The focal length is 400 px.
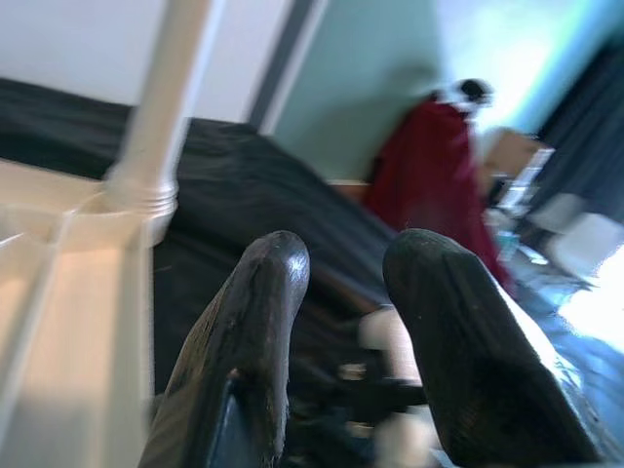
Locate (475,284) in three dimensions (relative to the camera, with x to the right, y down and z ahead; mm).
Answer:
(28, 9, 68)

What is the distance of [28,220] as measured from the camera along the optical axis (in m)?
0.238

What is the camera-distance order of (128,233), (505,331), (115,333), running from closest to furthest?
(505,331), (115,333), (128,233)

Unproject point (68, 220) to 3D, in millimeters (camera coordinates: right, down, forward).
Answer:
(-161, -9, 256)

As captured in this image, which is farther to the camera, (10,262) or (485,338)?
(10,262)

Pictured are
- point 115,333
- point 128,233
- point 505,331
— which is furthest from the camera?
point 128,233

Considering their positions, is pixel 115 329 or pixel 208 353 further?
pixel 115 329

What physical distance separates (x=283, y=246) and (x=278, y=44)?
0.754 m

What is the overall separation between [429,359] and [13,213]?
0.855ft

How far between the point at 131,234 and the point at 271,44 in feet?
1.894

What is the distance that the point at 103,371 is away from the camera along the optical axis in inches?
7.62

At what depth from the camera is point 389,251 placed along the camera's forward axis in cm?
9.8

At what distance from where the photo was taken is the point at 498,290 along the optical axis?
0.068m

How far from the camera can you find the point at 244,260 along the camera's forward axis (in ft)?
0.275

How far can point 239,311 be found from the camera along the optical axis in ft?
0.212

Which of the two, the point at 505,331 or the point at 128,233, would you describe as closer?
the point at 505,331

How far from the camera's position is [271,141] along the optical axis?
2.500 feet

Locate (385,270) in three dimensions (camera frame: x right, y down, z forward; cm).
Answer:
(1.8, 0.9, 10.1)

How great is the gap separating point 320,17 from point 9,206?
2.449 ft

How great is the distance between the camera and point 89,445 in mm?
167

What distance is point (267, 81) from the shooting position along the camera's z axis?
0.770 meters

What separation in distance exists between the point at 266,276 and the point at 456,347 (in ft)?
0.115

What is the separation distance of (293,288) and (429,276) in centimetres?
2.7
